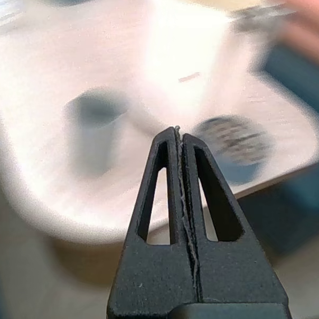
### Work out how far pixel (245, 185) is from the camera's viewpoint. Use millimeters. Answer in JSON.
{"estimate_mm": 612}

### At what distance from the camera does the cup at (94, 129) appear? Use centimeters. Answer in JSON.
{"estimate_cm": 48.0}

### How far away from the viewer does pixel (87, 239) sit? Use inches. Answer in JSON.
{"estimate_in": 19.0}

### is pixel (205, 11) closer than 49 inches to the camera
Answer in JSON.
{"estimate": true}

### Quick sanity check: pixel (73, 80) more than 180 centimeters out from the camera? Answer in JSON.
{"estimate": false}

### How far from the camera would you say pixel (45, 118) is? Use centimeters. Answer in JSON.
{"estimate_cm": 64.8}

